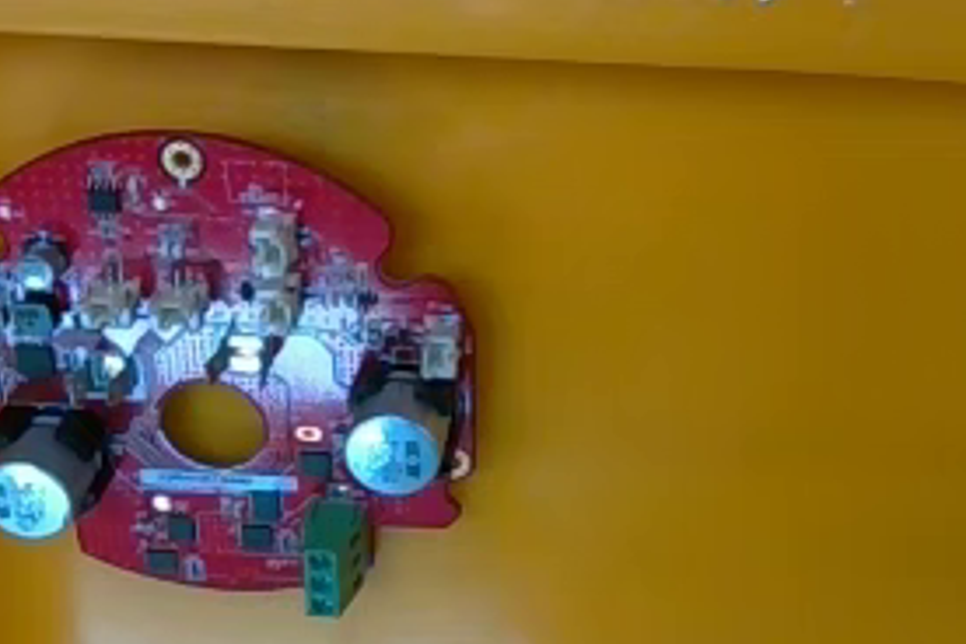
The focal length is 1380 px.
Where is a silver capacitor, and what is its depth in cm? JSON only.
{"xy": [393, 435], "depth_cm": 22.2}
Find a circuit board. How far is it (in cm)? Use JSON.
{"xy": [106, 281], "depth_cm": 22.5}
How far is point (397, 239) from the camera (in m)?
0.235
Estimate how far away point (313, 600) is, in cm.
24.2
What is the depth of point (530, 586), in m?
0.262
